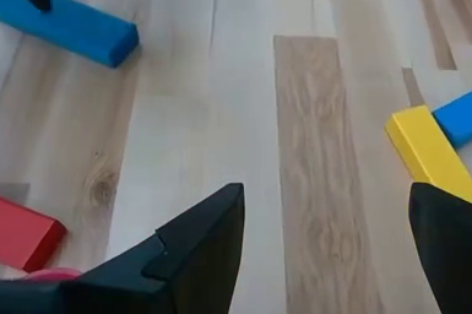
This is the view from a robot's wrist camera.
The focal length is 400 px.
How far off is the block at x=16, y=12 from whoever took this picture? Use m. No need to be exact. ~0.25 meters.
Does pointing the jaws straight at the block at x=16, y=12 require an upward or a downward shift in the gripper camera image? Up.
The gripper needs to line up with the block at x=16, y=12; what side-to-side move does that take? Use m. No need to be exact. 0.18 meters left.
